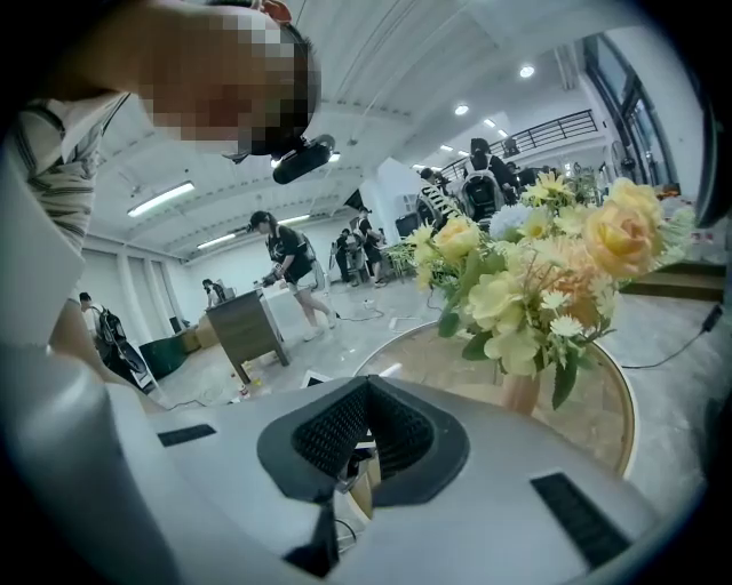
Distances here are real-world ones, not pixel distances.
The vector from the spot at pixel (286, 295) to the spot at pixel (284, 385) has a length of 1.677 m.
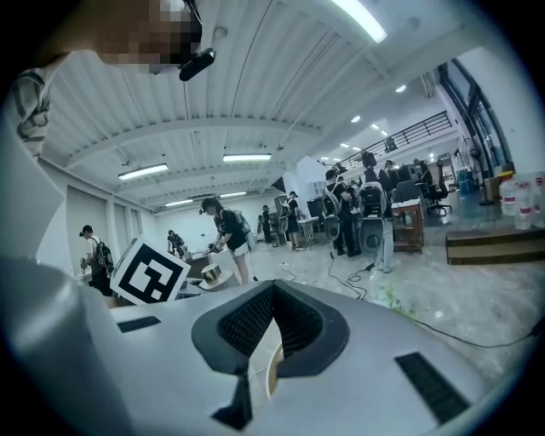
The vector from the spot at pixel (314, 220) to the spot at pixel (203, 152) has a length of 3.325 m.
